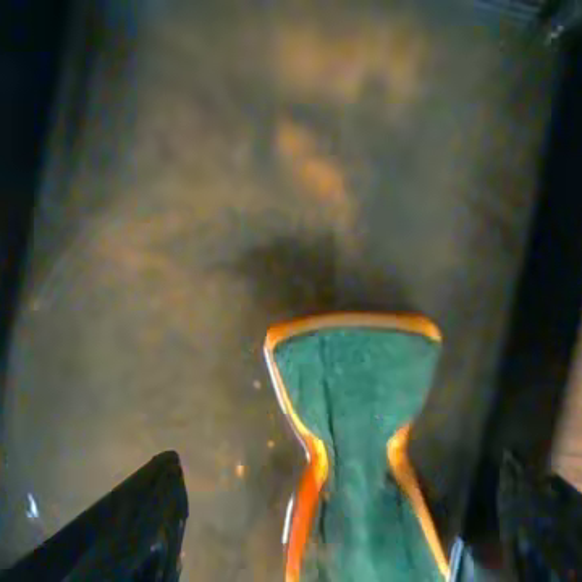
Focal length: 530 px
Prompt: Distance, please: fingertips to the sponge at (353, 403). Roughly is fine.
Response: 6 centimeters

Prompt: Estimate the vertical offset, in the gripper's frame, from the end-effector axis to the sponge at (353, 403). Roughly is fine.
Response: down: 3 centimeters

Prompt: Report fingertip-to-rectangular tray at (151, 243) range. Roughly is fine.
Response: 12 centimeters

